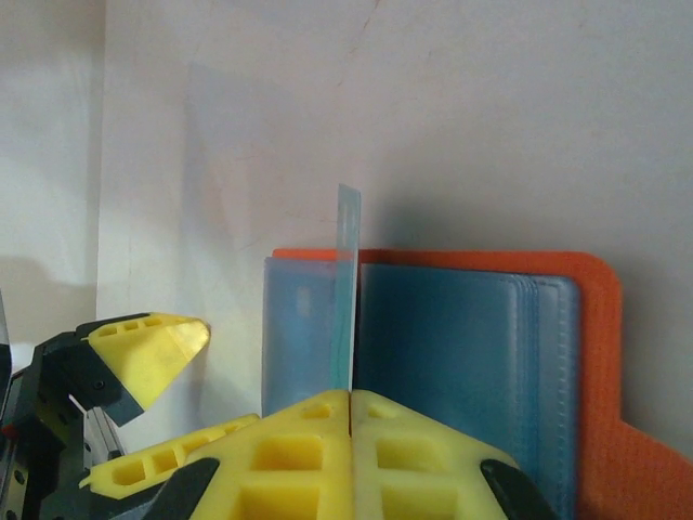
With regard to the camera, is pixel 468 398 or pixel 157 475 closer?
pixel 468 398

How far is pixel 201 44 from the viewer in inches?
10.72

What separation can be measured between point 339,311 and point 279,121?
0.101m

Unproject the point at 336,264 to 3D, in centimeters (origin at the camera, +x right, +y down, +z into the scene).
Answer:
(-0.3, 0.2, 14.4)

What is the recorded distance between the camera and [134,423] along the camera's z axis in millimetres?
420

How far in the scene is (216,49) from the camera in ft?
0.832

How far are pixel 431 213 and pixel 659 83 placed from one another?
59mm

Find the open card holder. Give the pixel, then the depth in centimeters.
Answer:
(595,325), 7.9 centimeters

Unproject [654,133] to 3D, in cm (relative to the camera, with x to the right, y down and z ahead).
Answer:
(5.9, -2.4, 8.0)

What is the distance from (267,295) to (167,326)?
0.332ft

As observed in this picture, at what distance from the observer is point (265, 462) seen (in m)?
0.072

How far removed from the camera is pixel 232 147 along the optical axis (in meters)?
0.234

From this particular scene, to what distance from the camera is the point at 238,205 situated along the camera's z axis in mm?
228

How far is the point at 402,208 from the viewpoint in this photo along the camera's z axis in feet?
0.436

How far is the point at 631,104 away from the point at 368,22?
9.3 centimetres

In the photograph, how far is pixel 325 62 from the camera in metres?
0.165

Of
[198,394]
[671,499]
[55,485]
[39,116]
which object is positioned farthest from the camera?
[39,116]

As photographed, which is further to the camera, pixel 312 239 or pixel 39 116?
pixel 39 116
